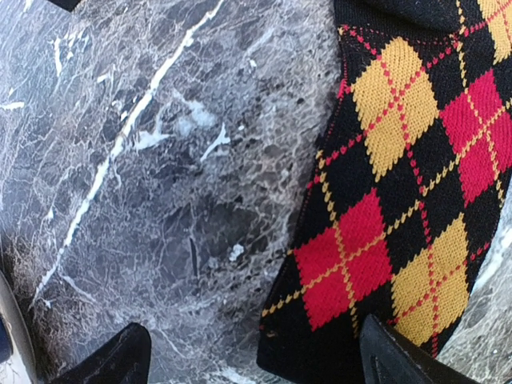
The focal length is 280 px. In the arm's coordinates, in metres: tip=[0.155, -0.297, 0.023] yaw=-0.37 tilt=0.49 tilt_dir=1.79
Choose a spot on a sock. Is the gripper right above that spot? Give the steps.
Sock: at (404, 196)
Going straight down, the gripper lands at: (262, 324)
Error right in the picture ~ 0.053 m
Error up in the picture ~ 0.049 m
Picture right, in the arm's axes = (cos(yaw), sin(yaw)) = (cos(-0.37), sin(-0.37)) = (0.932, -0.362)
Picture up, in the arm's axes = (-sin(yaw), cos(yaw)) = (0.362, 0.932)
Move = error right * picture right + error up * picture up = 0.053 * (0.932, -0.362) + 0.049 * (0.362, 0.932) = (0.067, 0.026) m
Goal = tip + move = (0.155, -0.297) + (0.067, 0.026) = (0.222, -0.271) m
Distance to move = sqrt(0.067**2 + 0.026**2) = 0.072 m
Lined up (within 0.02 m)? 0.072 >= 0.02, so no
